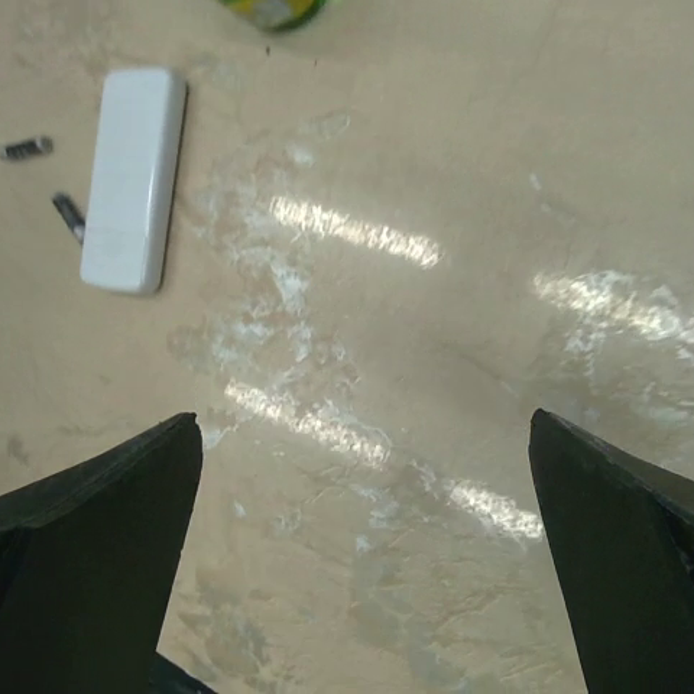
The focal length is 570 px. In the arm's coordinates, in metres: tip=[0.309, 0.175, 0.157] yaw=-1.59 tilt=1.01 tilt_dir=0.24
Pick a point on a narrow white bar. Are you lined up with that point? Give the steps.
Narrow white bar: pixel (146, 97)
Where the gripper would land if lowered straight down: (472, 414)
Gap right in the image ≈ -0.183 m
Gap up in the image ≈ 0.184 m
Image right, in the arm's axes = (cos(yaw), sin(yaw)) = (cos(-1.59), sin(-1.59)) = (-0.019, -1.000)
Image up, in the arm's axes = (-sin(yaw), cos(yaw)) = (1.000, -0.019)
Move = gap right * image right + gap up * image up = -0.183 * (-0.019, -1.000) + 0.184 * (1.000, -0.019) = (0.187, 0.180) m
Target = tip + move = (0.309, 0.175) + (0.187, 0.180) = (0.496, 0.355) m
Length of the move = sqrt(0.187^2 + 0.180^2) = 0.260 m
Lined up (within 0.02 m)? 0.260 >= 0.02, so no
